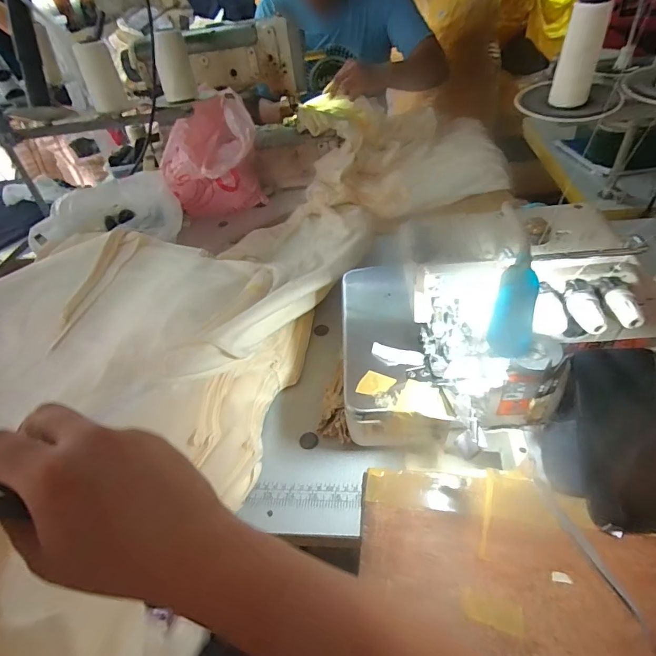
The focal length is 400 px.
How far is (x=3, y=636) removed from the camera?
0.788 ft

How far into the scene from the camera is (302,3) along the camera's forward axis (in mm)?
1110

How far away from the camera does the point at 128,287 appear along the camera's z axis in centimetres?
61.1

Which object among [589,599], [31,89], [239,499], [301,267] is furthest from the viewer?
[31,89]

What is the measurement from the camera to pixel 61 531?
200mm

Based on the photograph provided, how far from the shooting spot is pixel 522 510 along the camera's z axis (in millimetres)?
400

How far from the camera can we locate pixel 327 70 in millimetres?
1201

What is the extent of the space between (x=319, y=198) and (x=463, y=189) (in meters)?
0.305

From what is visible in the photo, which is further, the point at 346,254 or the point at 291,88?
the point at 291,88

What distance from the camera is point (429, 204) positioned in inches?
32.08

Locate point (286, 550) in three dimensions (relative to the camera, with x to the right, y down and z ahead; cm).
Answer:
(-2.7, 14.1, 25.6)

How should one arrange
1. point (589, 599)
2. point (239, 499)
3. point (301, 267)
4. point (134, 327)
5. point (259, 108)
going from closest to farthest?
1. point (589, 599)
2. point (239, 499)
3. point (134, 327)
4. point (301, 267)
5. point (259, 108)

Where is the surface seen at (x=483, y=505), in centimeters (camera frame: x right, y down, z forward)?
(15.7, 17.9, 40.9)

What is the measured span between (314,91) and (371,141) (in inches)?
15.15

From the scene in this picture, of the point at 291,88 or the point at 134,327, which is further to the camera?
the point at 291,88

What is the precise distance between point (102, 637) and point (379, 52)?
1.458m

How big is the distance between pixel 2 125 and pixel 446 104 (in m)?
1.621

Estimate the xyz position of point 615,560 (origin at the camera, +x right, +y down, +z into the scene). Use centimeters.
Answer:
(25.7, 20.8, 36.3)

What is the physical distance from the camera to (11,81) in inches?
30.60

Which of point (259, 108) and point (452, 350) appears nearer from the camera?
point (452, 350)

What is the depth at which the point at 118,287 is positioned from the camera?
0.624 meters

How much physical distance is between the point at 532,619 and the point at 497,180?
79.9 centimetres

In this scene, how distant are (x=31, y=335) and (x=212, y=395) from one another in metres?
0.319
